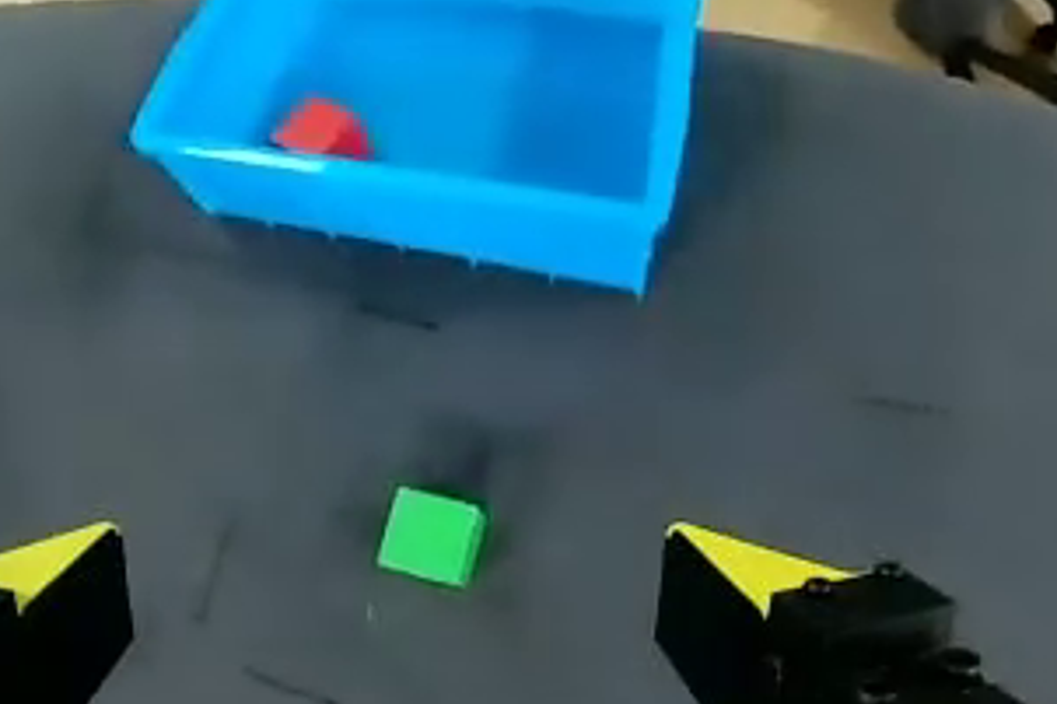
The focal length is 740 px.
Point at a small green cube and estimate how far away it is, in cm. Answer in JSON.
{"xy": [432, 544], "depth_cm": 24.3}
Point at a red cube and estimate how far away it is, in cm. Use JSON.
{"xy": [320, 127], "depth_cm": 32.8}
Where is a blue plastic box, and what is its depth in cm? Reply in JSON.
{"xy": [509, 40], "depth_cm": 36.5}
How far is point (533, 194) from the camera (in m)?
0.247
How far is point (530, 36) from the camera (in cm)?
36.3
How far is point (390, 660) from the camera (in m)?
0.254
